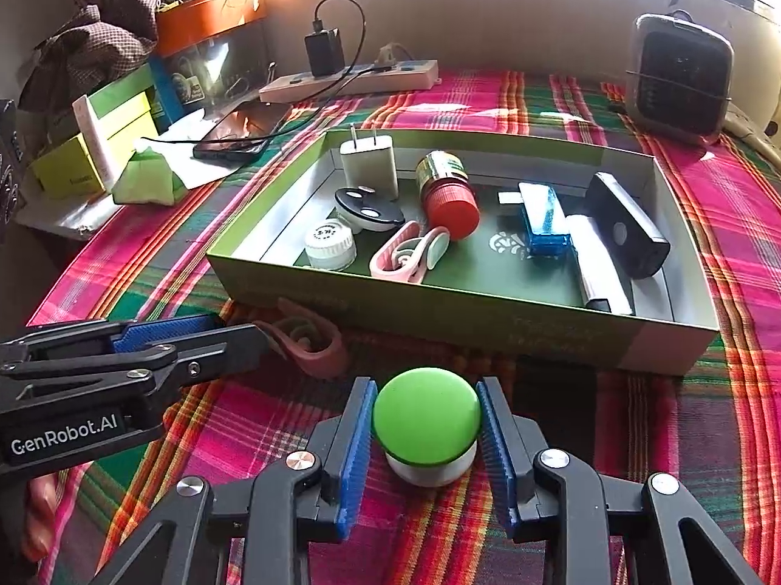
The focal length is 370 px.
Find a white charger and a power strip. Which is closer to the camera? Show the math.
White charger: pixel (368, 157), depth ≈ 21.9 cm
Power strip: pixel (409, 75), depth ≈ 40.9 cm
Compare the depths: 21.9 < 40.9
Answer: white charger
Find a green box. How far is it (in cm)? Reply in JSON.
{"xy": [510, 316], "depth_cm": 13.9}
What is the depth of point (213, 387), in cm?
15.8
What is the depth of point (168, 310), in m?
0.197
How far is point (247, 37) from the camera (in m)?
0.505
